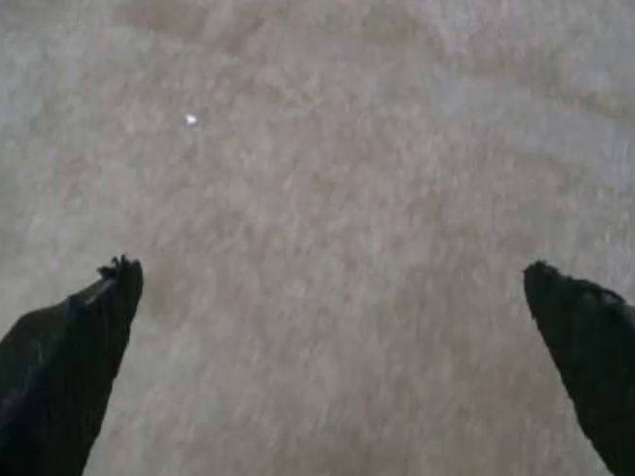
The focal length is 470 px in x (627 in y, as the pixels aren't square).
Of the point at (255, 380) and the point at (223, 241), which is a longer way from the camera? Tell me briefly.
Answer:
The point at (223, 241).
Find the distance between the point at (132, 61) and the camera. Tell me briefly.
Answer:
Depth: 45.4 cm.
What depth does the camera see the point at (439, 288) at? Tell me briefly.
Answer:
Close to 30.2 cm.
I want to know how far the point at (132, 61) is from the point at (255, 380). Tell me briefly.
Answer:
Just about 30.0 cm.
